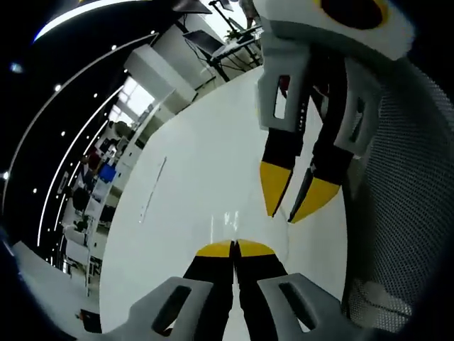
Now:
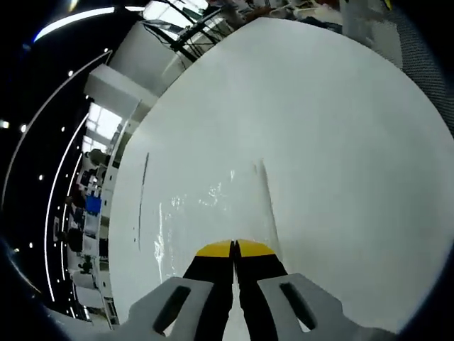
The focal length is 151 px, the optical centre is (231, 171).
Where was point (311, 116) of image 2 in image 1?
[251, 186]
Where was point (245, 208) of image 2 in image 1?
[204, 220]
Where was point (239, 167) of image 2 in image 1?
[209, 198]
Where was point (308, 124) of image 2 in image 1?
[247, 190]
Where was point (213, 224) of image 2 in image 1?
[189, 222]
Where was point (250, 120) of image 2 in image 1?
[225, 172]
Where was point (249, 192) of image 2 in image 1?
[208, 213]
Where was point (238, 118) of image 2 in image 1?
[221, 167]
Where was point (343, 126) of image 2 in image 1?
[262, 199]
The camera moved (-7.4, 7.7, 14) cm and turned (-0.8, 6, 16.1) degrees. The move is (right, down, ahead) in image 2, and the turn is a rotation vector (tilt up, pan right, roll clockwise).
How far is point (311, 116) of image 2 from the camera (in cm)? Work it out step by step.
In image 1: (251, 186)
Lens distortion: too large to triangulate
Depth by eye: about 14.2 cm
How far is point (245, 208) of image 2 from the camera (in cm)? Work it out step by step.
In image 1: (204, 220)
Lens distortion: small
Corrected for the turn = (204, 220) rotated by (0.8, -6, -16.1) degrees = (202, 226)
Disparity in x = 202 - 245 = -43 px
Pixels from centre = 202 - 231 = -29 px
Depth = (focal length * move right - pixels from centre * move ahead) / disparity = (151 * (-7.4) - (-29) * 14) / (-43) = (-1117.4 - (-406)) / (-43) = -711.4 / (-43) = 16.5 cm
